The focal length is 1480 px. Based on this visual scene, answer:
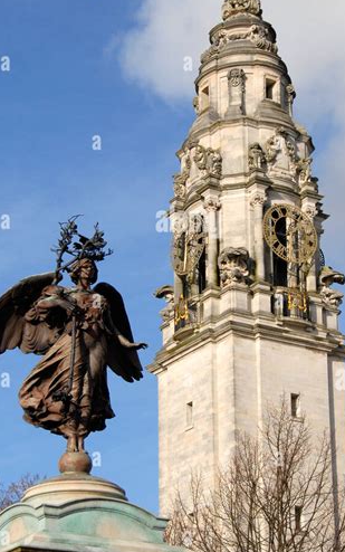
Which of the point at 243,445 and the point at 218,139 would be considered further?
the point at 218,139

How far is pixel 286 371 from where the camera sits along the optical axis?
6866 cm

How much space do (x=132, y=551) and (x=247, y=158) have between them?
58258 mm

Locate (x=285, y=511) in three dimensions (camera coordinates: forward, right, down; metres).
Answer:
(38.99, 2.97, 6.19)

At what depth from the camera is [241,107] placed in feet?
244

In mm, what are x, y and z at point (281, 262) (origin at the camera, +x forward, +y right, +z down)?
(71008, 5267, -672)

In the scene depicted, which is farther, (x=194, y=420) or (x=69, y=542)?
(x=194, y=420)

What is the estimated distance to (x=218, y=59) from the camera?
7636 centimetres

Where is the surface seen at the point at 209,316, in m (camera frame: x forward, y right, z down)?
(69.15, 1.73, 1.91)

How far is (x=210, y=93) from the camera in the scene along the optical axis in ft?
251

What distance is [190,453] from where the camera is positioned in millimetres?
68269

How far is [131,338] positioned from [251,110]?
191 feet

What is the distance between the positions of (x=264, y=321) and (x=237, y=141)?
10.1 meters

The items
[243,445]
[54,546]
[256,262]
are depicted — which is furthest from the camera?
[256,262]

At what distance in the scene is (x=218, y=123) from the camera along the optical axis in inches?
2910

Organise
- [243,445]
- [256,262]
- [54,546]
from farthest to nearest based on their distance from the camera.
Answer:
[256,262], [243,445], [54,546]

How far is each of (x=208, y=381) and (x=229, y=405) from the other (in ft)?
7.31

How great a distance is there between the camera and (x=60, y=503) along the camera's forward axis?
50.3 ft

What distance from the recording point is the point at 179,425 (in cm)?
6994

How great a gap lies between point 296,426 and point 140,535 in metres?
52.2

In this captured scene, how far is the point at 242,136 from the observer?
2883 inches

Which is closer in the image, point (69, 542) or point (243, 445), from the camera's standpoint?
point (69, 542)

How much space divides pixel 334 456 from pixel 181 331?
9287mm
